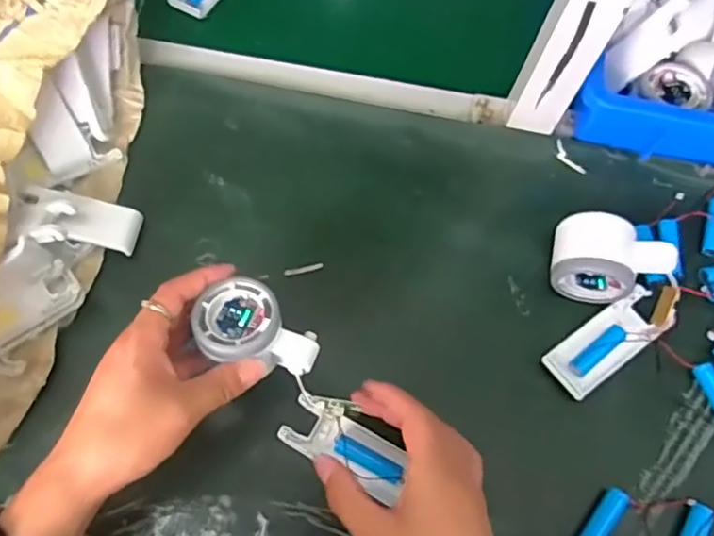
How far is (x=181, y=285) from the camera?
0.398m

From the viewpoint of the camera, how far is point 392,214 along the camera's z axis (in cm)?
55.0

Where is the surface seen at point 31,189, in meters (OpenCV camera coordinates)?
(-0.277, -0.067, 0.504)

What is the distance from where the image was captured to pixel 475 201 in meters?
0.561

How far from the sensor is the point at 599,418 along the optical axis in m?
0.493

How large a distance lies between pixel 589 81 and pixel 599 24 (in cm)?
6.4

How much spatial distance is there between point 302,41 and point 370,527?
0.806m

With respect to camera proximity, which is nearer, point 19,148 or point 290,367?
point 290,367

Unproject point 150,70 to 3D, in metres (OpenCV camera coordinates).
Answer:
(-0.201, -0.192, 0.584)

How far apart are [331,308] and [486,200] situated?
16.7cm

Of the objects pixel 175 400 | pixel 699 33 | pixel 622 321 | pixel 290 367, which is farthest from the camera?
pixel 699 33

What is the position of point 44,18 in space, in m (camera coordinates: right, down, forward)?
(-0.247, -0.198, 0.467)

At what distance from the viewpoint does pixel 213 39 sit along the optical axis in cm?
66.6

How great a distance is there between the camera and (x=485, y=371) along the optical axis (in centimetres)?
51.6

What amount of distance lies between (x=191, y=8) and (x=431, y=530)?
54.3 centimetres

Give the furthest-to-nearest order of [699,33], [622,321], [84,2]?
[699,33]
[622,321]
[84,2]

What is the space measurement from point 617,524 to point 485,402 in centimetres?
11.6

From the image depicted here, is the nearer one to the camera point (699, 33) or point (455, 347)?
point (455, 347)

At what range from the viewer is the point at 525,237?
54.9 centimetres

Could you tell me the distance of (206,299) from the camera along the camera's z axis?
1.350 ft

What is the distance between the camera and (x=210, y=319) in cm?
40.6

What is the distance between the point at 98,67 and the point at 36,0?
0.285 feet
